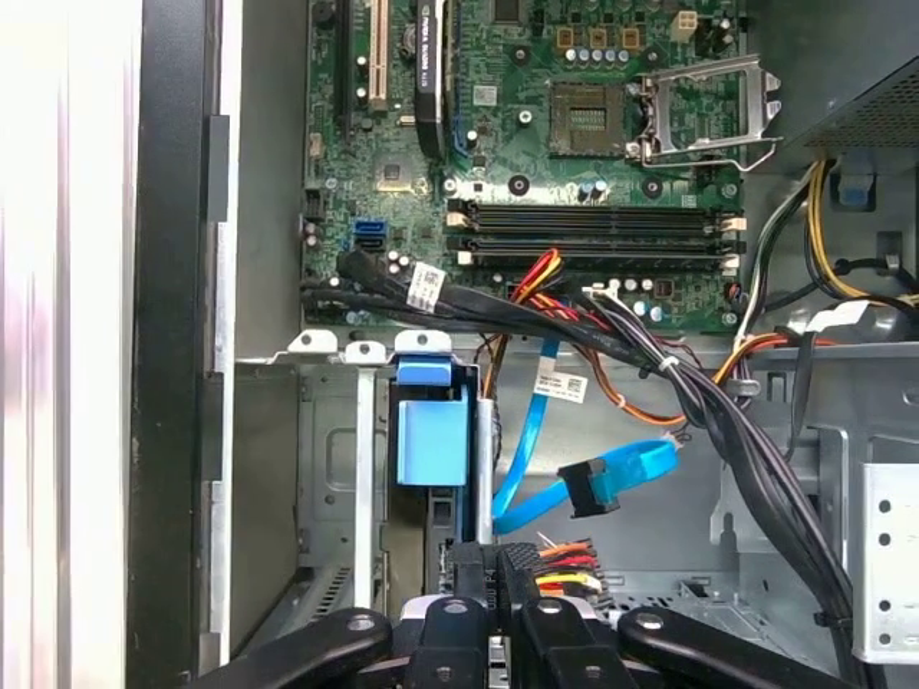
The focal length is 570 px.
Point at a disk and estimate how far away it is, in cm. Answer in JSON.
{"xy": [430, 438], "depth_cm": 17.6}
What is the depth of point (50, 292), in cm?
33.7
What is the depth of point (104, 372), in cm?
33.7
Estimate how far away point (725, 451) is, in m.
0.235
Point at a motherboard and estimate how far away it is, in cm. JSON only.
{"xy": [576, 144], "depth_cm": 31.7}
